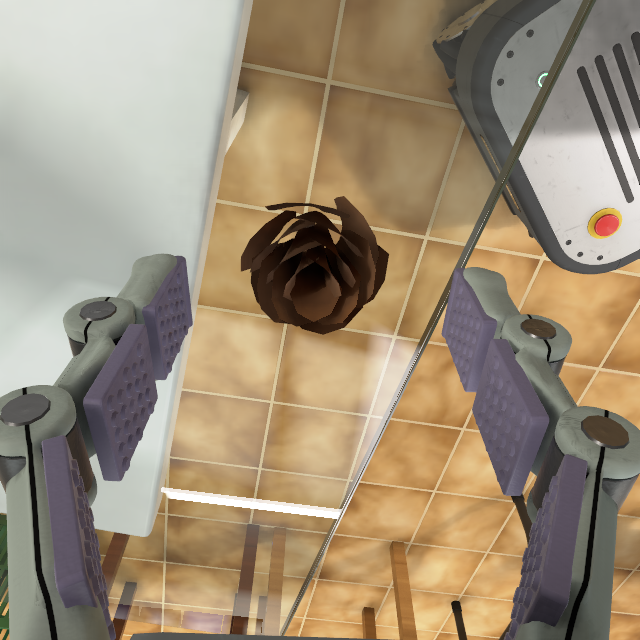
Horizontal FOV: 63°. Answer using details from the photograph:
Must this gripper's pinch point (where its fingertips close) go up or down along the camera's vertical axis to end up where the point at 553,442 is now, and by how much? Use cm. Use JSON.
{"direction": "down", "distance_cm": 2.2}

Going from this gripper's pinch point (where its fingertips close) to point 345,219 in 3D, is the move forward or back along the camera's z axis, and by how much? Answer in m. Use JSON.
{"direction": "forward", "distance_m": 0.045}

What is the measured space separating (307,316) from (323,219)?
0.036 meters

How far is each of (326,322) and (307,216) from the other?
3.6 cm

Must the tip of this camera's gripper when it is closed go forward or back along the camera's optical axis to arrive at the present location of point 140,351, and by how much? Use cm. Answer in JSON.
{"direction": "back", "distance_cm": 2.9}

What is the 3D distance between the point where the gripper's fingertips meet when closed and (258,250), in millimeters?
52

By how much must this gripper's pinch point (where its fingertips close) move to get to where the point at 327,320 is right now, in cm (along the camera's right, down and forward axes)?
(0.3, 0.0, 2.9)

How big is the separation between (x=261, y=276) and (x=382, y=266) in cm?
4.1

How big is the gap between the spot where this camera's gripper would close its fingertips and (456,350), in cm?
3.8

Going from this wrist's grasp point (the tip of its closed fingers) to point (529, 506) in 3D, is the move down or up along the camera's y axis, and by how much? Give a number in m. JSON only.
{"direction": "down", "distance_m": 0.037}

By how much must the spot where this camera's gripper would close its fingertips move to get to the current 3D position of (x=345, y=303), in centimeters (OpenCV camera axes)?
(0.9, -0.5, 2.8)

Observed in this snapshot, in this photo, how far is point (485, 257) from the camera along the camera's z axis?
1.062m

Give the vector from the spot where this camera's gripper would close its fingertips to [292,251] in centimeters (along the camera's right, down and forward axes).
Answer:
(-0.8, -2.1, 2.5)

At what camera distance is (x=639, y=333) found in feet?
3.811

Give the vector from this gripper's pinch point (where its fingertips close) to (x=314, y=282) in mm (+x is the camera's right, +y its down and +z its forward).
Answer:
(-1, -12, 36)

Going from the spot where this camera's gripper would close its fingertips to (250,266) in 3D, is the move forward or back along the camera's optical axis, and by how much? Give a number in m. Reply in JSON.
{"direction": "forward", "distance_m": 0.041}

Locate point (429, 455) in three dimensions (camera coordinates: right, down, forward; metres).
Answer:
(0.289, 0.357, 1.380)

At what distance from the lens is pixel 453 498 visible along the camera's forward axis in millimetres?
1475

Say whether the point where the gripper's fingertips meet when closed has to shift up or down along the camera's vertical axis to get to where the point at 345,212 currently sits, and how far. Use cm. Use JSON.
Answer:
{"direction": "up", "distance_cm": 3.6}

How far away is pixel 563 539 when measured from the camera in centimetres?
7.5
